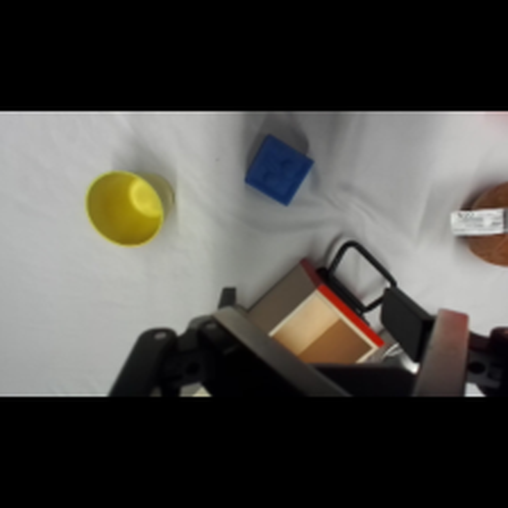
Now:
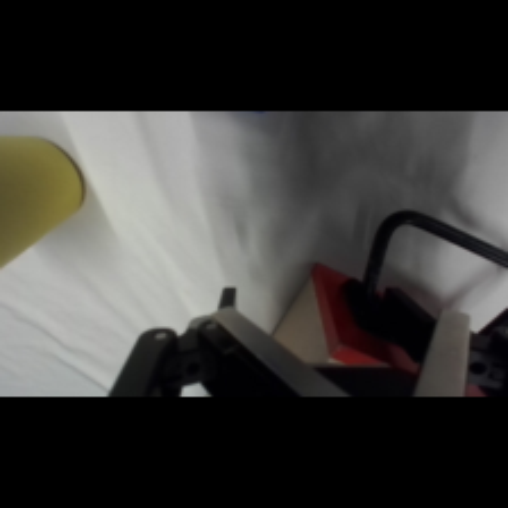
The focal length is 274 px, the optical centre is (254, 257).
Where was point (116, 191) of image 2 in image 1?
[189, 214]
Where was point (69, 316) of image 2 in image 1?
[120, 279]
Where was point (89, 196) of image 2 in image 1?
[172, 212]
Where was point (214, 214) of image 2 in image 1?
[237, 237]
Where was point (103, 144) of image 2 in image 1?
[192, 190]
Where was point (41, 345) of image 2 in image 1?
[86, 297]
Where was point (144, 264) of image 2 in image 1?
[187, 255]
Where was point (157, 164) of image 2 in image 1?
[217, 207]
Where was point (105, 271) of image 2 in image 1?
[161, 254]
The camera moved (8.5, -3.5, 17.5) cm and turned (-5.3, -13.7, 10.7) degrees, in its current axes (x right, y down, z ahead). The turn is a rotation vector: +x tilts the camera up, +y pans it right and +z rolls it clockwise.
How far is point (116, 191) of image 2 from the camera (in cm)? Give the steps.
Same point in image 1: (189, 214)
Lens distortion: small
Without the rotation = (189, 214) rotated by (5.3, 13.7, -10.7) degrees = (246, 196)
Disparity in x = 246 - 116 = 130 px
Pixels from centre = 246 - 254 = -8 px
Depth = (focal length * move right - pixels from centre * move ahead) / disparity = (274 * 8.5 - (-8) * 17.5) / 130 = (2329 - (-140)) / 130 = 2469 / 130 = 19.0 cm
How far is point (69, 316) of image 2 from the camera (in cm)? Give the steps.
Same point in image 1: (120, 279)
Lens distortion: small
Without the rotation = (120, 279) rotated by (5.3, 13.7, -10.7) degrees = (198, 270)
Disparity in x = 198 - 69 = 129 px
Pixels from centre = 198 - 254 = -56 px
Depth = (focal length * move right - pixels from centre * move ahead) / disparity = (274 * 8.5 - (-56) * 17.5) / 129 = (2329 - (-980)) / 129 = 3309 / 129 = 25.7 cm
